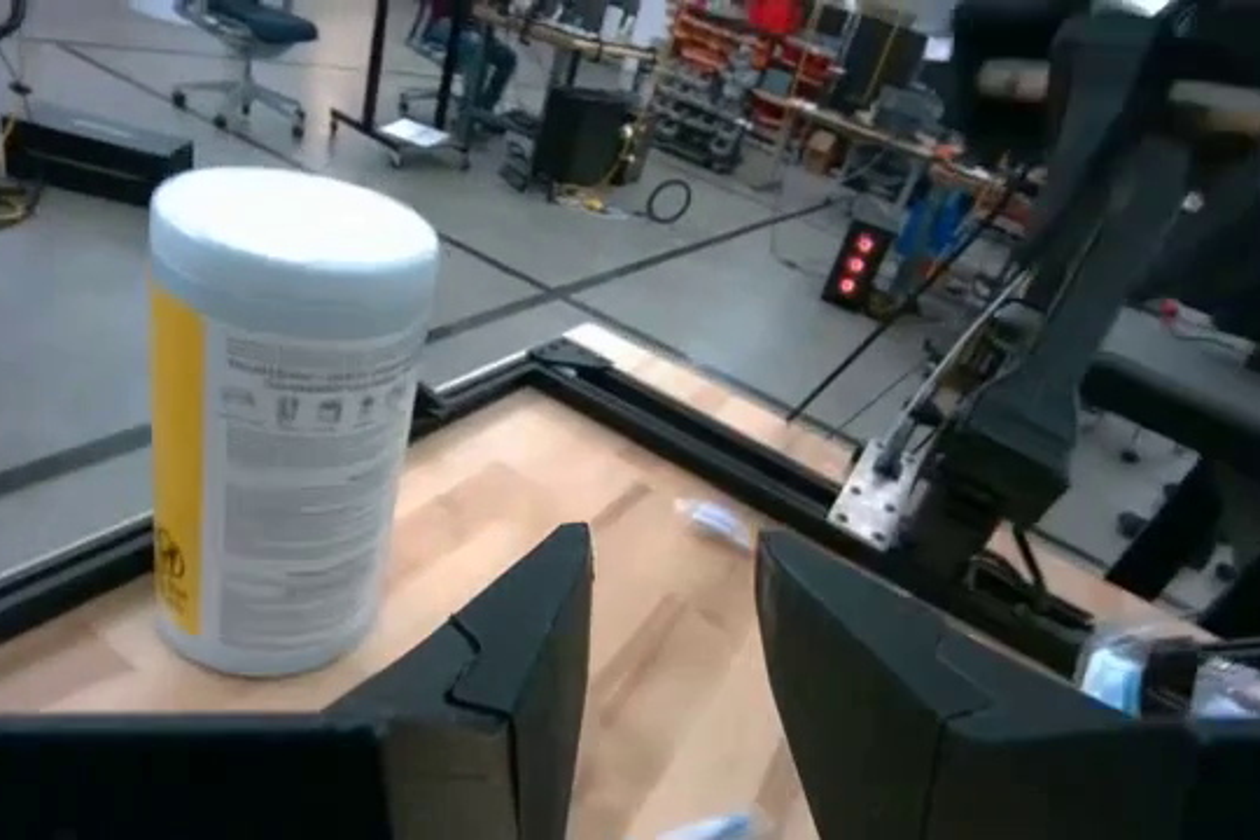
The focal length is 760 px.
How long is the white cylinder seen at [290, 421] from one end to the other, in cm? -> 22.9 cm
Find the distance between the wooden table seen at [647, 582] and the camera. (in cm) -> 49.5 cm
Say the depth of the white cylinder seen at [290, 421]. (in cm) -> 28.4 cm
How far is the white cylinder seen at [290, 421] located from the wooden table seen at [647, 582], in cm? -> 27.7 cm
